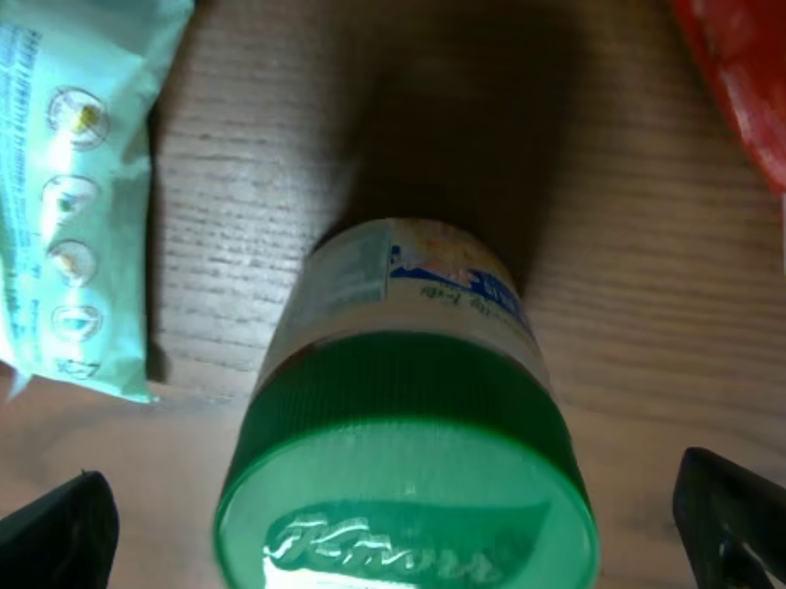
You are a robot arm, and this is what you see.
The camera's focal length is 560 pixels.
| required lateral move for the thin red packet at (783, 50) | right |
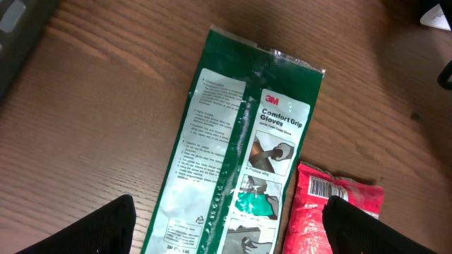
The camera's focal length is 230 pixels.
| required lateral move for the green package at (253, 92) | right |
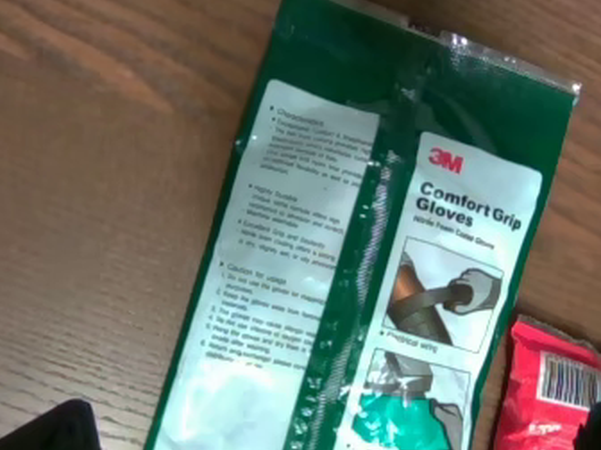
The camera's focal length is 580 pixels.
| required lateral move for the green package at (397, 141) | right |
